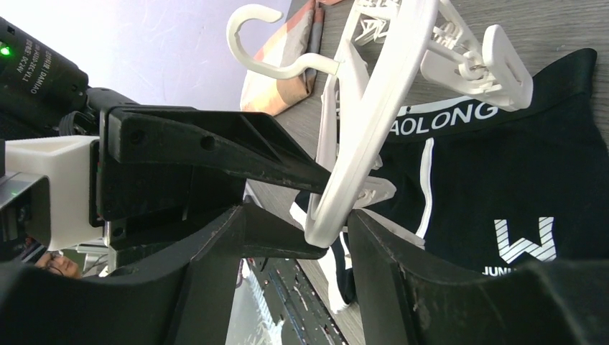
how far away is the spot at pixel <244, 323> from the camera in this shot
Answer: approximately 57.2 cm
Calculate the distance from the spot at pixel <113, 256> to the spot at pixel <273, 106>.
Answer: approximately 47.8 cm
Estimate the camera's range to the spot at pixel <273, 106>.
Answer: approximately 60.0 cm
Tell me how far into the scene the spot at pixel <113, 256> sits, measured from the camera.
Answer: approximately 15.8 cm
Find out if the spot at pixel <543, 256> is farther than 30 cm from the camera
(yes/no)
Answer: no
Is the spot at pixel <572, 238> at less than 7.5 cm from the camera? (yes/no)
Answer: no
